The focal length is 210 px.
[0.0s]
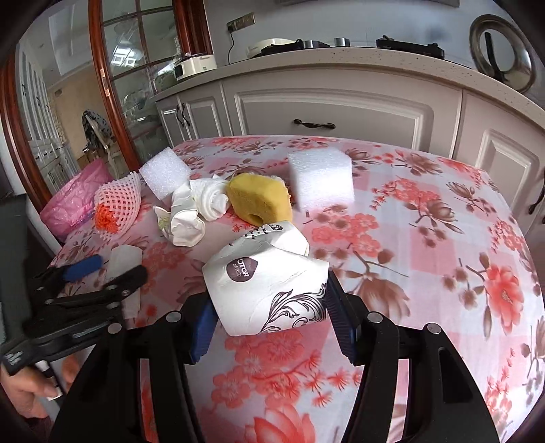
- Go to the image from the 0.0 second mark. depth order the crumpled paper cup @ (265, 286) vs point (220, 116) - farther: Point (220, 116)
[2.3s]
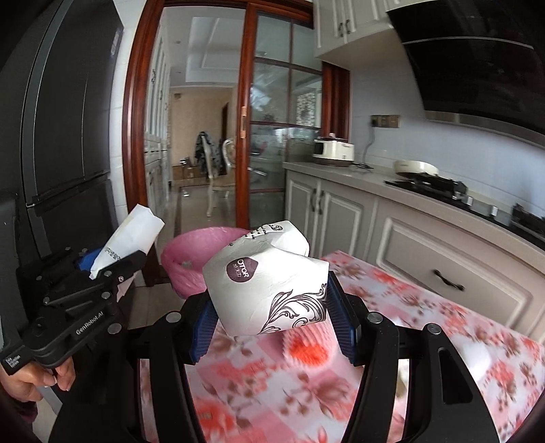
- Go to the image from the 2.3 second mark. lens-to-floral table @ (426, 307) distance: 14.4 in
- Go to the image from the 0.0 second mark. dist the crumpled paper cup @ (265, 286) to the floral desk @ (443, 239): 8.0 in
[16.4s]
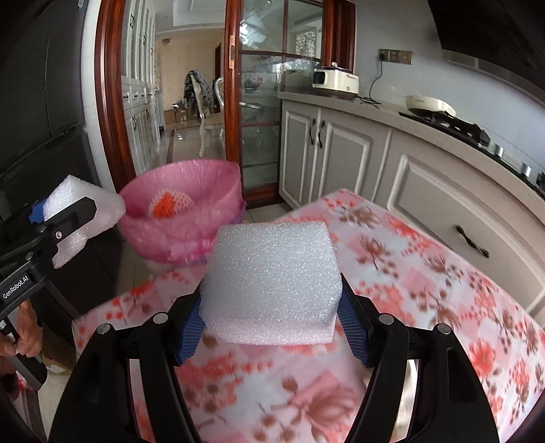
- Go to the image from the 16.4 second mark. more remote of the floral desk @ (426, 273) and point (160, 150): Point (160, 150)
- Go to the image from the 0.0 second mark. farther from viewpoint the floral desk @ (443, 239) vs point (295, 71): Point (295, 71)
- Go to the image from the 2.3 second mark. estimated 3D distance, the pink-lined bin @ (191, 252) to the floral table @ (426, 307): 24.3 in
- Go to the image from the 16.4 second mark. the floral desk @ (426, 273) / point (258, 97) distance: 51.9 in
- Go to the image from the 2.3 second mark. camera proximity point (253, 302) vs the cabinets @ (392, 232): Point (253, 302)
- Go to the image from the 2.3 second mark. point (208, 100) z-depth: 187.4 in
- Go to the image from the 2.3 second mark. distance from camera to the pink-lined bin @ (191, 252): 21.5 in
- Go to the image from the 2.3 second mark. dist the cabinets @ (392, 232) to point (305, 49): 60.5 in
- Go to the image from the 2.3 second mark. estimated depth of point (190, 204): 126.9 in
